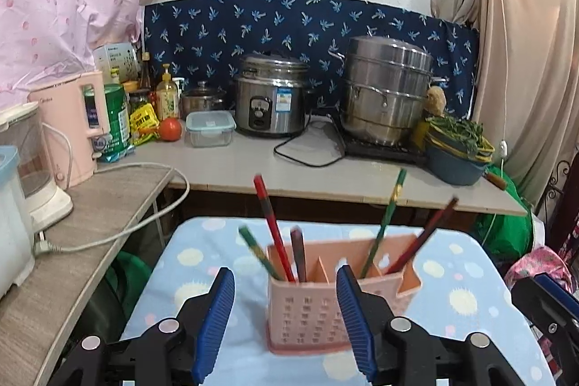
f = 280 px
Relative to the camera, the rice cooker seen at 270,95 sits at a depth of 78.9 cm.
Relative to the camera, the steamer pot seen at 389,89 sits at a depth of 69.1 cm.
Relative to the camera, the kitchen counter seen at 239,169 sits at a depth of 67.5 cm.
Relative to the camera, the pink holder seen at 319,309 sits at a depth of 26.9 cm.
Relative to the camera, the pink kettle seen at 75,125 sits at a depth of 46.2 cm.
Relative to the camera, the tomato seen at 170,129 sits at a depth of 79.0 cm.
